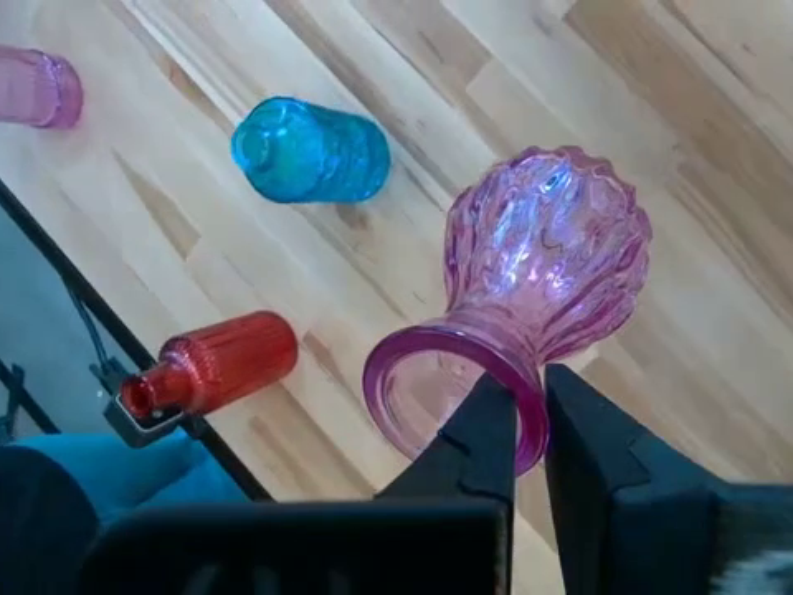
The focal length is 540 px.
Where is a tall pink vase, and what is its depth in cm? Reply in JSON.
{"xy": [5, 83], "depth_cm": 41.9}
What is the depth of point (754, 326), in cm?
33.4
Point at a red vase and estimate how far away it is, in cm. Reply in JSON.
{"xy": [232, 356], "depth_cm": 38.2}
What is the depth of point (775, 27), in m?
0.301
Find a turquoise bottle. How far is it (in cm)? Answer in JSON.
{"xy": [309, 149], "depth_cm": 31.1}
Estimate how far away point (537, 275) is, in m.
0.126
